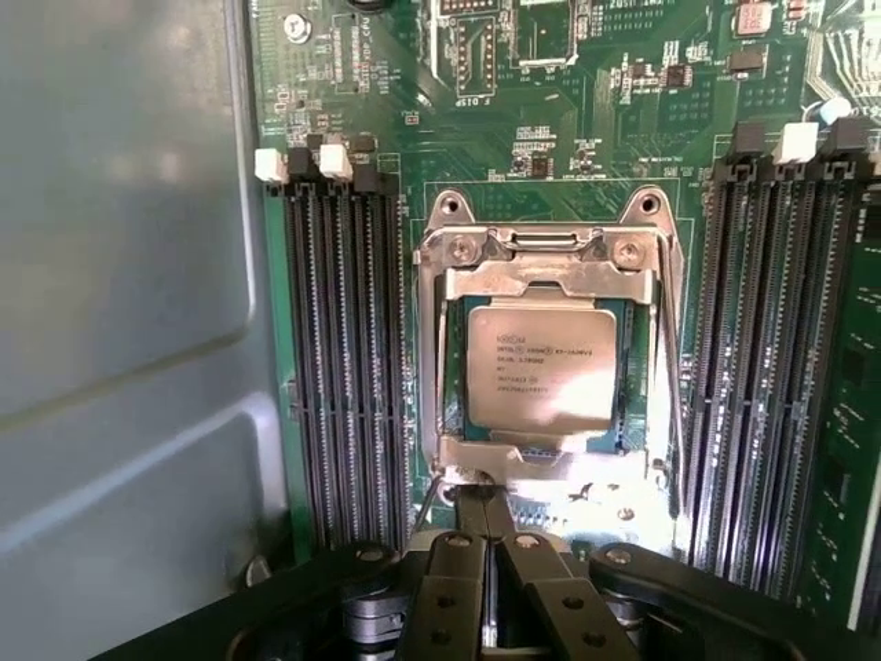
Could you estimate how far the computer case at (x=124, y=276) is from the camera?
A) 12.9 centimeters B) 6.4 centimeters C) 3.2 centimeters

A) 12.9 centimeters

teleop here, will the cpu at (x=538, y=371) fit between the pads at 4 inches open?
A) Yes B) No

A) Yes

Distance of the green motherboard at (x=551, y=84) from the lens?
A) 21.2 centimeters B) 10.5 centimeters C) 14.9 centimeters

C) 14.9 centimeters

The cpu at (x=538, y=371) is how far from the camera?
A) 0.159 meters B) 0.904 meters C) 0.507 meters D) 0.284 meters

A) 0.159 meters

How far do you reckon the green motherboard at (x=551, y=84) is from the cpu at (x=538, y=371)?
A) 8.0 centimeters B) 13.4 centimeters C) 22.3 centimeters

A) 8.0 centimeters

